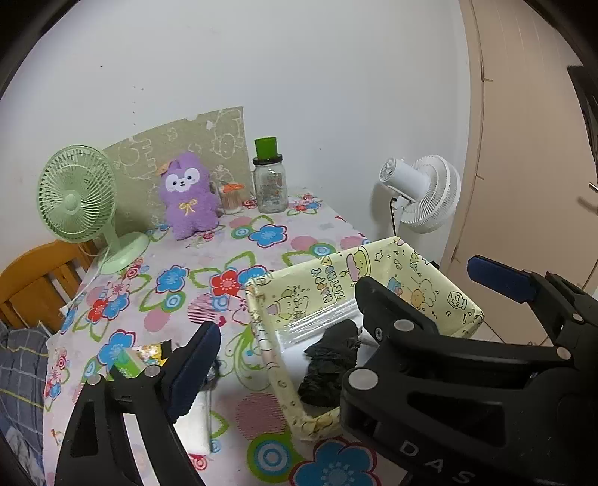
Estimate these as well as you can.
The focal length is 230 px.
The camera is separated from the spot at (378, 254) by 0.27 meters.
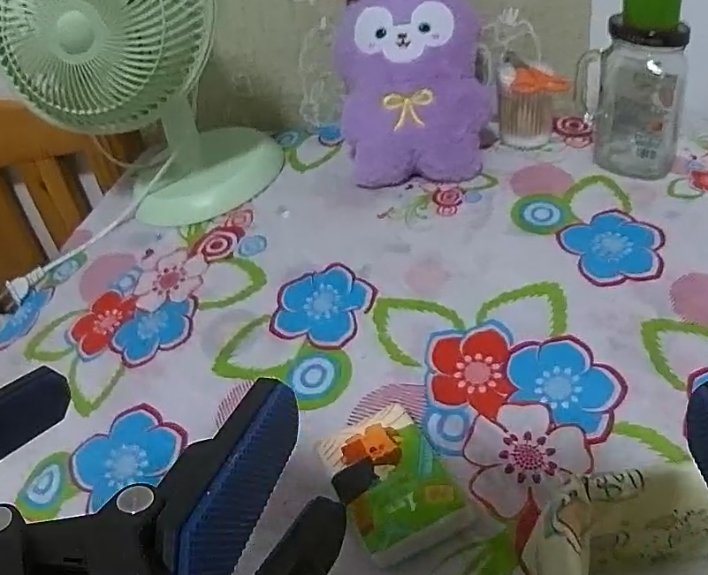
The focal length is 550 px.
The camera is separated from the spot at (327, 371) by 0.34 meters.
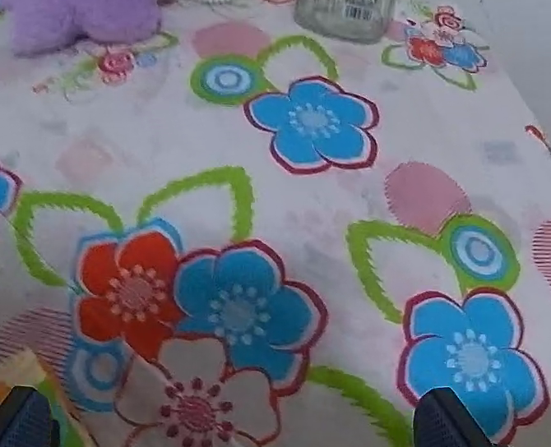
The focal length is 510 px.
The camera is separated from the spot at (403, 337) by 0.23 meters.
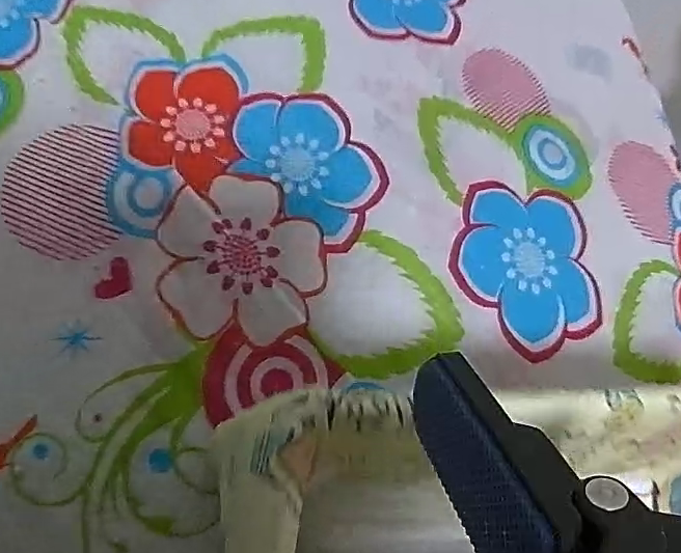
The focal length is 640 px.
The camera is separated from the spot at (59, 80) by 0.26 meters.
